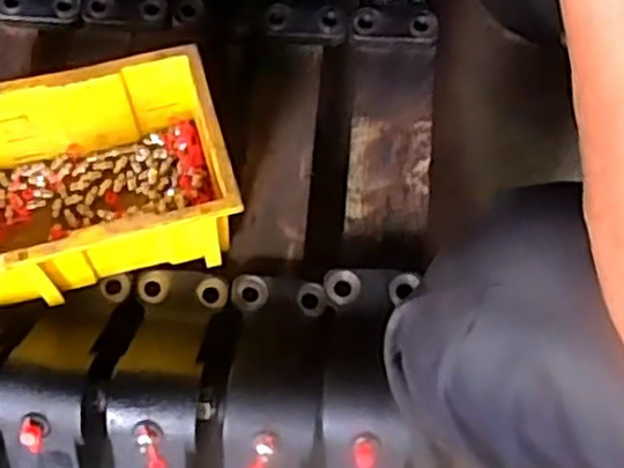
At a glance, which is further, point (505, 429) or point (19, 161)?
point (19, 161)

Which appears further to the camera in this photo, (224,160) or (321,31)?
(321,31)

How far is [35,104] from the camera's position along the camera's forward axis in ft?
2.082

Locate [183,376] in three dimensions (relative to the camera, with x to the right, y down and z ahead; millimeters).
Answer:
(-98, 108, 610)

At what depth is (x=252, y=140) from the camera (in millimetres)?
751

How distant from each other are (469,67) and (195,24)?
0.985 ft

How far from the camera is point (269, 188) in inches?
28.61

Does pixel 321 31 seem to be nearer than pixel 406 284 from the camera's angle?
No

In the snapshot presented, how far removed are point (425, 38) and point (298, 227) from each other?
0.212m

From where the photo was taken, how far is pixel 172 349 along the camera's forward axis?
0.632 meters

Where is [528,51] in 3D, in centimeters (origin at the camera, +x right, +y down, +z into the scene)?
(22.9, -19.4, 87.7)

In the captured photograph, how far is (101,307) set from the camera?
66.8cm

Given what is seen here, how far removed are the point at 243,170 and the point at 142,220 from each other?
17.8cm

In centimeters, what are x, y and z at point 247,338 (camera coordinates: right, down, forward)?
(-5.0, 8.2, 63.5)

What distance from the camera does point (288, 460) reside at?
0.593m

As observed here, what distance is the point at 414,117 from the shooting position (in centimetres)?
73.9

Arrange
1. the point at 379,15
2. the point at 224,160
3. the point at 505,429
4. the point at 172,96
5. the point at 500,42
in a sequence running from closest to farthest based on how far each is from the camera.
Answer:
the point at 505,429, the point at 224,160, the point at 172,96, the point at 379,15, the point at 500,42

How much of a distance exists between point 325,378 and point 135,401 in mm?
141

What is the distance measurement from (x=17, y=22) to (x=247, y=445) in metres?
0.454

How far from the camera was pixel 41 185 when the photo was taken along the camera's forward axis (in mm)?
699

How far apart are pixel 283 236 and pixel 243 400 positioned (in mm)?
165

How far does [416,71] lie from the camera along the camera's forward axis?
29.43 inches

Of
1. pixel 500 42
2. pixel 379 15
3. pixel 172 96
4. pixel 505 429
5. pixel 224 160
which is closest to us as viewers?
pixel 505 429
